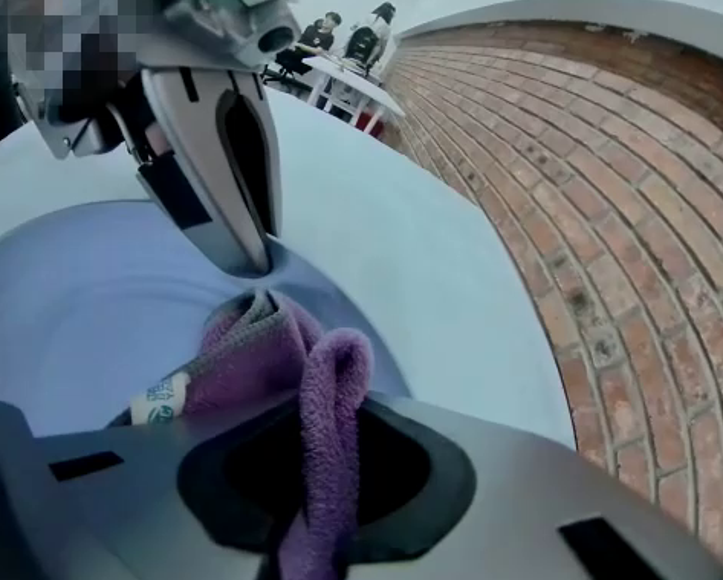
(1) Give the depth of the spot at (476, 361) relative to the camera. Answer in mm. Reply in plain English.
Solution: Approximately 218 millimeters.
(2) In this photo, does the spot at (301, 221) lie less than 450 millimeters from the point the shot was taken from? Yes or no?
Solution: Yes.
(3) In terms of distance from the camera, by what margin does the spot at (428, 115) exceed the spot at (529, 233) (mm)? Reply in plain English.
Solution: That's about 556 millimeters.
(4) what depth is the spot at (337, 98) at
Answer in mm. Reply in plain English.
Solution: Roughly 1063 millimeters from the viewpoint.
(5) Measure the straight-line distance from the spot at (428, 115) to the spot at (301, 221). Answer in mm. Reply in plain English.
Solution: ~1246 millimeters
